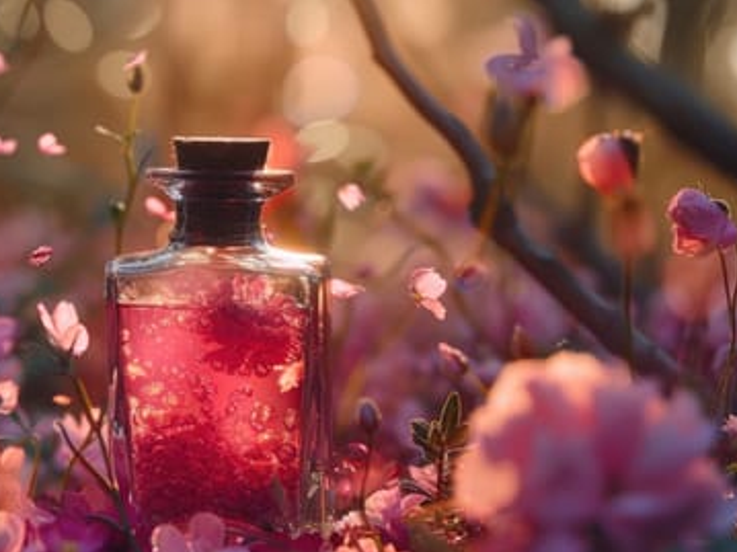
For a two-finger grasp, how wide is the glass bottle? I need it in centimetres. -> 6.0
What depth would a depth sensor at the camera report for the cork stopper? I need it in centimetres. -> 56.9
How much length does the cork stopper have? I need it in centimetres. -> 2.5
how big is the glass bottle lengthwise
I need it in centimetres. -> 10.8
